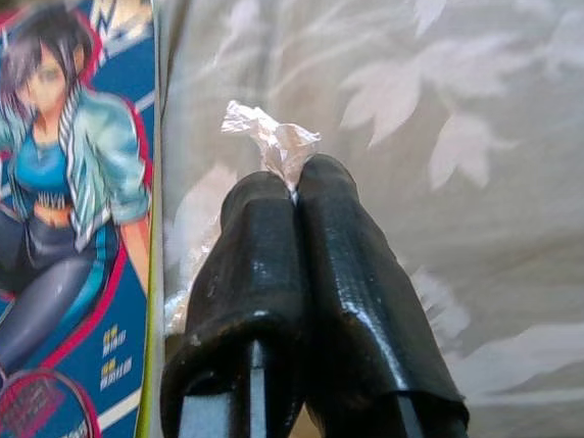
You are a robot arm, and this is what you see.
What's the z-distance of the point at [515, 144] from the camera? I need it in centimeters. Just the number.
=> 15.3
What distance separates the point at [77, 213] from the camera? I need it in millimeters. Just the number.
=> 160
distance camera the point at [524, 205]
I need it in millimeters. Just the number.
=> 146
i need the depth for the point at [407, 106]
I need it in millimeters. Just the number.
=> 164
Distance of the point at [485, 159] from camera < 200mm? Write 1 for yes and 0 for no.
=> 1
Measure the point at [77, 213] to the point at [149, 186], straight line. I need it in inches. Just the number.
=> 1.2
